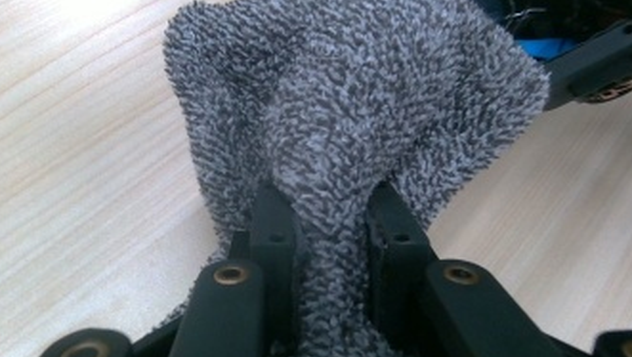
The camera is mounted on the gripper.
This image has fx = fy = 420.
Operator: distance from camera to point (136, 168)? I need it in mm. Return JSON.
Robot: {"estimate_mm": 182}
Operator: Give an estimate of the distance between point (598, 233) and point (346, 195). I need it in mm. Return JSON.
Robot: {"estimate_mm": 195}
Operator: Quick one: depth of point (598, 233)? I need it in mm. Return JSON.
Robot: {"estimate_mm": 224}
